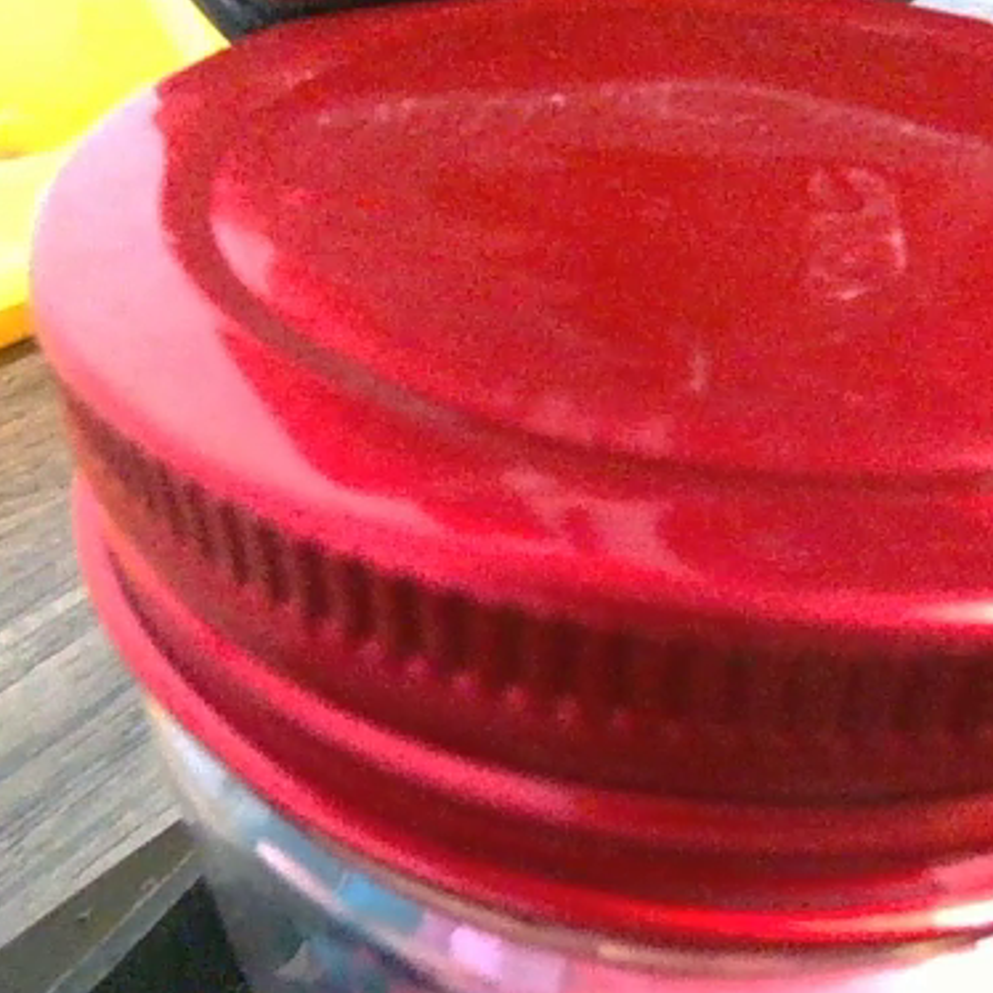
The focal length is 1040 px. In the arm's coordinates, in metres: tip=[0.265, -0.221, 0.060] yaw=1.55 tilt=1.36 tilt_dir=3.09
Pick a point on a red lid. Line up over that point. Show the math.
Red lid: at (720, 460)
Where the gripper would land: (646, 842)
Offset right in the image ≈ -0.005 m (as if seen from straight overhead; perspective puts the point's pixel right of the landing spot)
Offset up in the image ≈ -0.020 m (as if seen from straight overhead; perspective puts the point's pixel above the landing spot)
Image right, in the arm's axes = (cos(yaw), sin(yaw)) = (cos(1.55), sin(1.55)) = (0.021, 1.000)
Image up, in the arm's axes = (-sin(yaw), cos(yaw)) = (-1.000, 0.021)
Move = offset right × image right + offset up × image up = -0.005 × (0.021, 1.000) + (-0.020) × (-1.000, 0.021) = (0.020, -0.005) m
New position = tip + move = (0.265, -0.221) + (0.020, -0.005) = (0.285, -0.226) m
Distance to move = √(0.020² + (-0.005)²) = 0.021 m
Lined up before the move (within 0.02 m)? 0.021 ≥ 0.02, so no
